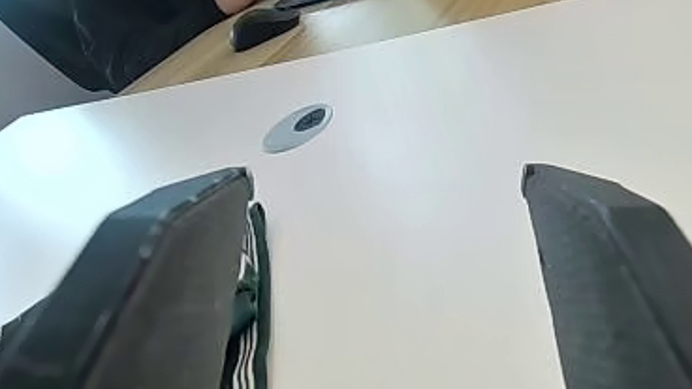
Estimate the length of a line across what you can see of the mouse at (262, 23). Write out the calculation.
Physical size ~ 8.8 cm
Endpoints: (231, 38), (293, 9)
Apparent size = sqrt((293 - 231)**2 + (38 - 9)**2) = 68 px
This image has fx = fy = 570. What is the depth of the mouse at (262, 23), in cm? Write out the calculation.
Distance = focal length * physical size / apparent size = 570 * 8.8 / 68 = 73.8 cm
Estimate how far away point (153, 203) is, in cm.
8.0
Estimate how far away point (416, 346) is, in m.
0.220
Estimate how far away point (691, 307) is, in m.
0.060
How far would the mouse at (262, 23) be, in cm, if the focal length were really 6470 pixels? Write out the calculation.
Distance = focal length * physical size / apparent size = 6470 * 8.8 / 68 = 837.3 cm
